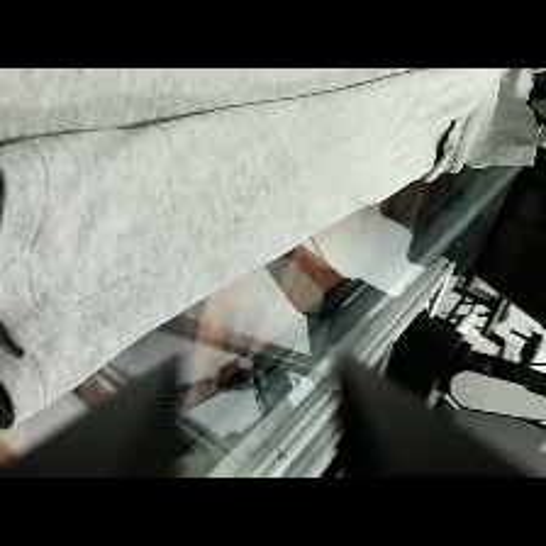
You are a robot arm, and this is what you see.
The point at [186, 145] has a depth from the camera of 25.7 cm.
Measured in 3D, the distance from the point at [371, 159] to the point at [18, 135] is 30.2 cm.
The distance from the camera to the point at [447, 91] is 50.4 cm.
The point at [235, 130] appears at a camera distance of 28.1 cm.
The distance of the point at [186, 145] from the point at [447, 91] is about 33.2 cm.
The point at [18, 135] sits 19.1 cm from the camera.
